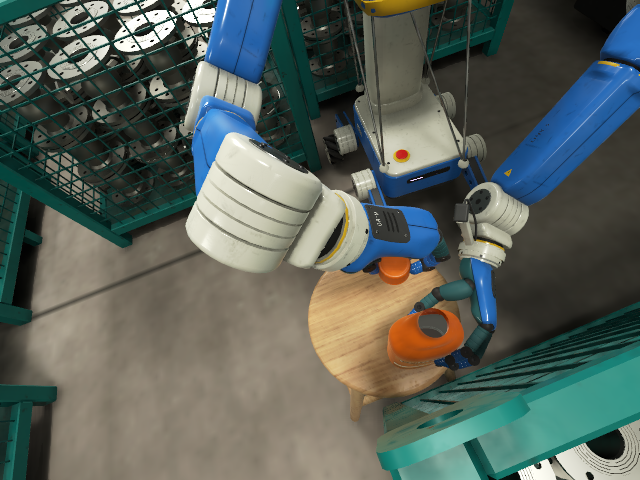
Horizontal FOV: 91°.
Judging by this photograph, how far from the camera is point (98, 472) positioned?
3.229ft

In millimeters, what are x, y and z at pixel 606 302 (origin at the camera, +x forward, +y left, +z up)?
(947, -866, -189)

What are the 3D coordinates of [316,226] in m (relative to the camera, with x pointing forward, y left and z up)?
(0.221, 0.002, 0.010)

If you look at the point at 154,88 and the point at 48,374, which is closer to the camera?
the point at 154,88

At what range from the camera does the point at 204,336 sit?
1121 mm

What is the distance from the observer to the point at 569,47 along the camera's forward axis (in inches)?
56.13

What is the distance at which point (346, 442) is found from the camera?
90.5cm

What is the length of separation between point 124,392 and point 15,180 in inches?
29.84

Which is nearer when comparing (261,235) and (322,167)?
(261,235)

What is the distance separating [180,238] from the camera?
4.369 ft

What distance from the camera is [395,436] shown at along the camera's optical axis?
6.92 inches

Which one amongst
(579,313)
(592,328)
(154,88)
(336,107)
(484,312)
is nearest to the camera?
(484,312)

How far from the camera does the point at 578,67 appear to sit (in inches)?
53.76

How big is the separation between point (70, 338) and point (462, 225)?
1.453 metres

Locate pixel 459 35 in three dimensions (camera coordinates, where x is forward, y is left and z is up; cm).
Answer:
(140.5, -62.5, 91.6)

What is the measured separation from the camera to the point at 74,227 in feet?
4.814

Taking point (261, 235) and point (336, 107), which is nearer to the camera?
point (261, 235)

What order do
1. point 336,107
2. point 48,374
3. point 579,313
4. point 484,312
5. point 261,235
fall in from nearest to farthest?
point 261,235 → point 484,312 → point 579,313 → point 48,374 → point 336,107

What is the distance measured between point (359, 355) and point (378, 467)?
0.510m

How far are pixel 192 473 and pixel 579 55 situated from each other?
2209mm

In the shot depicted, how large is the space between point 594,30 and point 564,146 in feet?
5.394

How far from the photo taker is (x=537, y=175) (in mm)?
426

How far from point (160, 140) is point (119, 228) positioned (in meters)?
0.398
